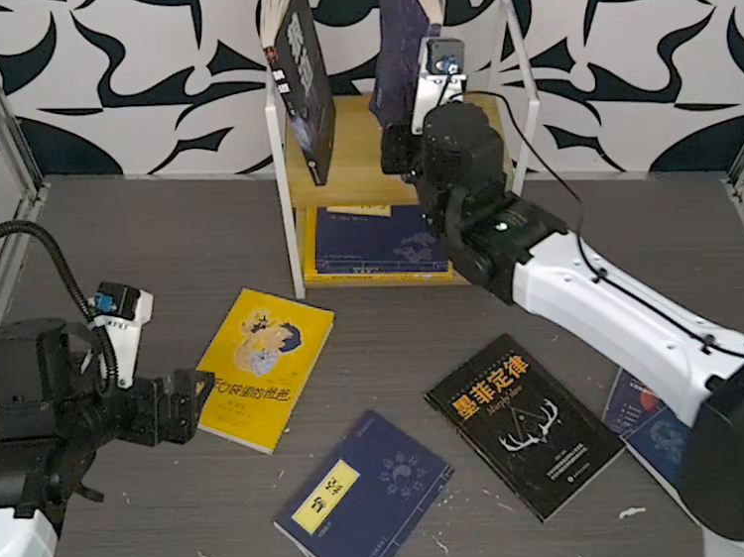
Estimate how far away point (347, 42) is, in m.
1.082
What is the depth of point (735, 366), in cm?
51.7
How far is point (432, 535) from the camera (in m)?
0.873
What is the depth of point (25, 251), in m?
1.190
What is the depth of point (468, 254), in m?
0.643
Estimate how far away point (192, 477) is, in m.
0.929
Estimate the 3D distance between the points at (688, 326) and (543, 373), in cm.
45.1
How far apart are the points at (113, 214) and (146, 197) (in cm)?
6.1
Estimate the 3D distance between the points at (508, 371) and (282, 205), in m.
0.369
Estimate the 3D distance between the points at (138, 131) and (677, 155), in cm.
88.6
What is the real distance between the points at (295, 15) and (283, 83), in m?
0.095
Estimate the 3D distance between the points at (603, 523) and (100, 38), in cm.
93.6
